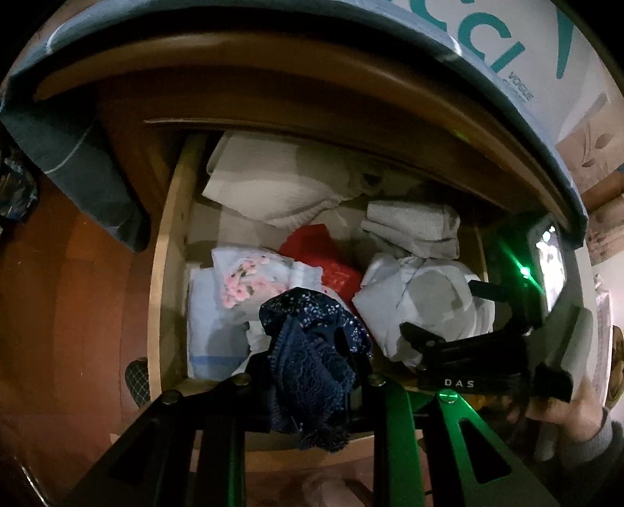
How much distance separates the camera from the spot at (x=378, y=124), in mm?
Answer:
It's 115 mm away.
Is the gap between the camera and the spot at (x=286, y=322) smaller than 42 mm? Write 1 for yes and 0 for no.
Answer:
0
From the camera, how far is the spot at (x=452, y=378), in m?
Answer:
Around 0.138 m.
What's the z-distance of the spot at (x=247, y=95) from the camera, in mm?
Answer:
It's roughly 96 mm from the lens.
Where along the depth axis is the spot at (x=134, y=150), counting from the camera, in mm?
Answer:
The depth is 119 mm.
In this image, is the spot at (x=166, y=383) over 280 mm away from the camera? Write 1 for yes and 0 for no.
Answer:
0
